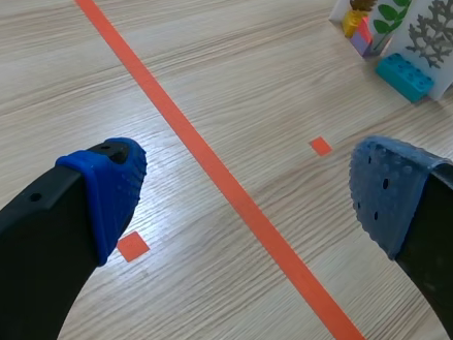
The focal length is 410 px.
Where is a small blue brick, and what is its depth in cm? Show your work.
Location: (396, 71)
Opposite edges: (383, 60), (425, 93)
Apparent span = sqrt((425 - 383)**2 + (93 - 60)**2) = 53 px
Actual span ~ 6.6 cm
Depth = focal length * actual span / apparent span = 410 * 6.6 / 53 = 51.1 cm
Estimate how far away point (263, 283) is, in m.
0.319
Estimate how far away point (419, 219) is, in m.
0.099
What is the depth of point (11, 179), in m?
0.334
